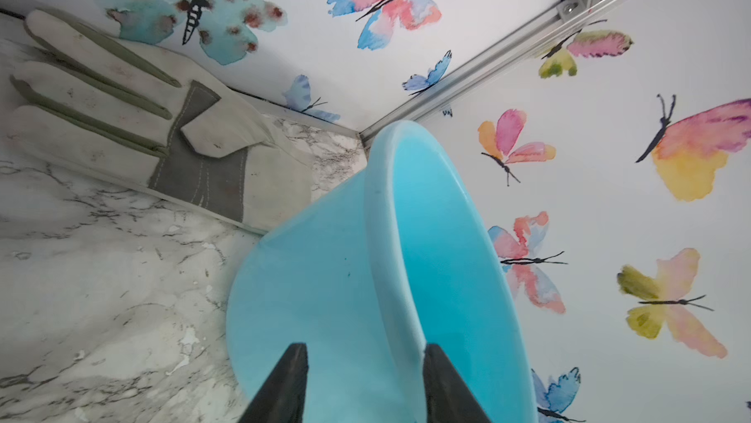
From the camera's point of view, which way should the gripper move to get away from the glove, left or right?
right
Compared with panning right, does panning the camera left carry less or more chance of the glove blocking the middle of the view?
more
